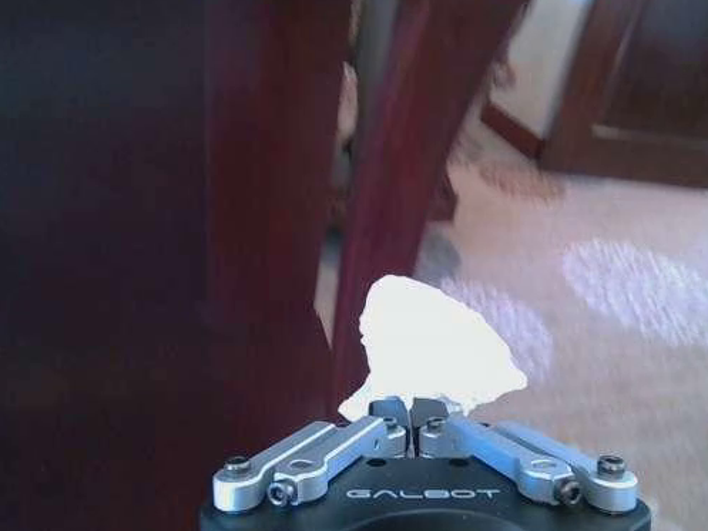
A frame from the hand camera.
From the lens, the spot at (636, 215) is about 166 cm away.
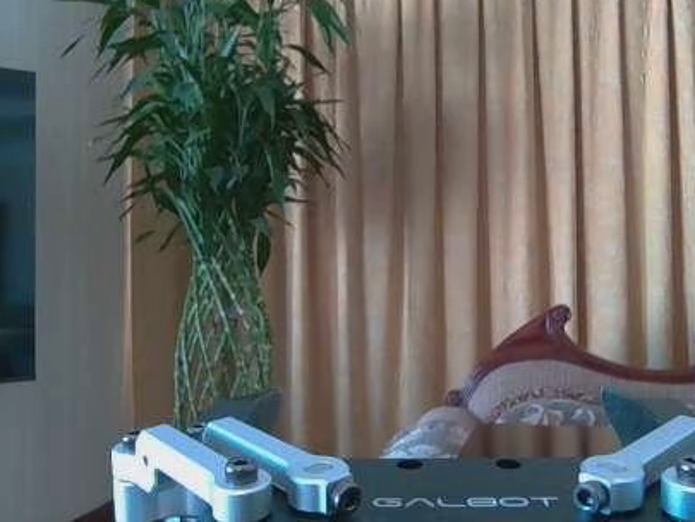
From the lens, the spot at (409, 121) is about 263 cm away.
